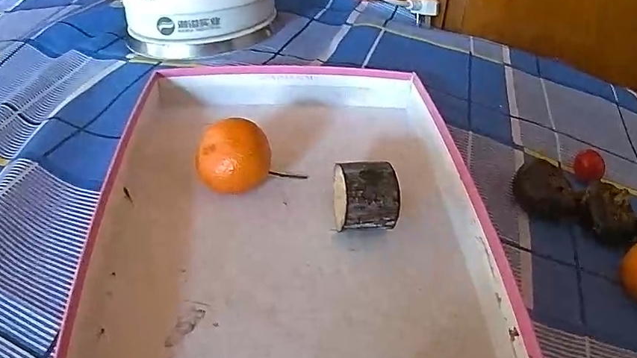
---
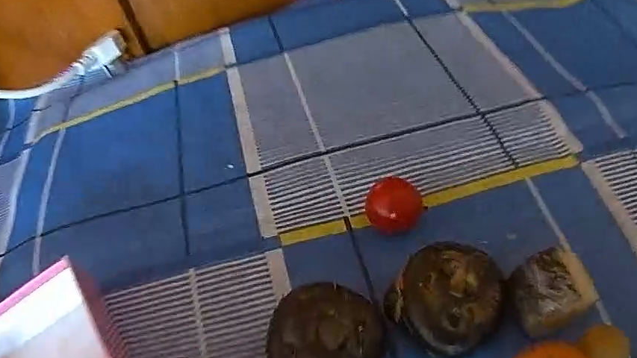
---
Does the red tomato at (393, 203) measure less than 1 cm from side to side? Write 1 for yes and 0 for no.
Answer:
0
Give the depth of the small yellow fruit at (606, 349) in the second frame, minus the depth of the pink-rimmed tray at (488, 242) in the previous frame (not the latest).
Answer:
-6.6 cm
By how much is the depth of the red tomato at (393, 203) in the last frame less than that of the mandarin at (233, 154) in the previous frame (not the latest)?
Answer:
3.3 cm
